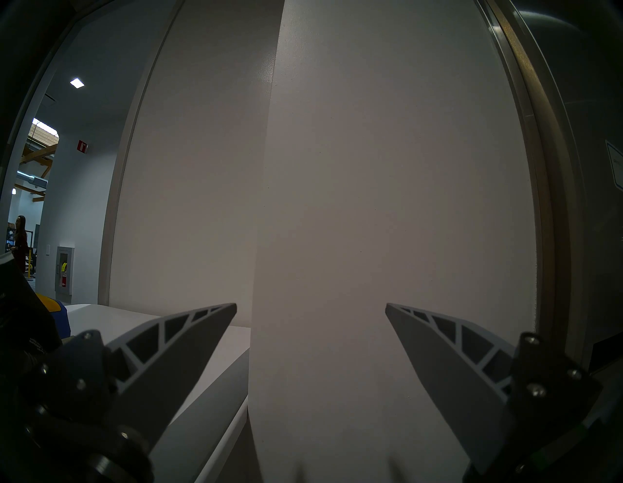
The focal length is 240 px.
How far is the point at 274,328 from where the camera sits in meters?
0.209

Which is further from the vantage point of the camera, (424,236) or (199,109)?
(199,109)

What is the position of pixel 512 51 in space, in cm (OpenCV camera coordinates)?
(26.1, -24.8, 22.1)

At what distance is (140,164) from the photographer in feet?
1.729

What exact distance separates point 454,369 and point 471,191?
20.8 centimetres

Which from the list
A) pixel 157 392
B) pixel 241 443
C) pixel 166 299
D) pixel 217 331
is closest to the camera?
pixel 157 392

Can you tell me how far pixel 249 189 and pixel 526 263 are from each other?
0.485m

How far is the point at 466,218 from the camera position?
0.215 meters

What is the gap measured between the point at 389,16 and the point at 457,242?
0.286m

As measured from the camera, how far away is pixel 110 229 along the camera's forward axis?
1.681 ft

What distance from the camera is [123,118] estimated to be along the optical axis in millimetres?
2250

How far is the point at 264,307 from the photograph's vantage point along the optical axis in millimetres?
212

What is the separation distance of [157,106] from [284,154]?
1.829ft

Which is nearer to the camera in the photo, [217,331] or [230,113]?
[217,331]

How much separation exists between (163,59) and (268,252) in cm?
74.0

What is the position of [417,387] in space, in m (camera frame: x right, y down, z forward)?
(0.097, 0.132, 0.198)

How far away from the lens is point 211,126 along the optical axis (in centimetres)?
53.1

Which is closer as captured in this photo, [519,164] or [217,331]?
[217,331]

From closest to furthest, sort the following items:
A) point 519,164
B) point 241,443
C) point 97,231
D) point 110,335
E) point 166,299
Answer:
point 241,443, point 519,164, point 110,335, point 166,299, point 97,231

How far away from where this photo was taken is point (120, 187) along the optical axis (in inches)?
20.59

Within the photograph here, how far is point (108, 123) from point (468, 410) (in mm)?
3602

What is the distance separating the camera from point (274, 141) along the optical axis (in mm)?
229

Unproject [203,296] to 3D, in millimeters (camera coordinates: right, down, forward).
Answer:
(-229, 116, 490)
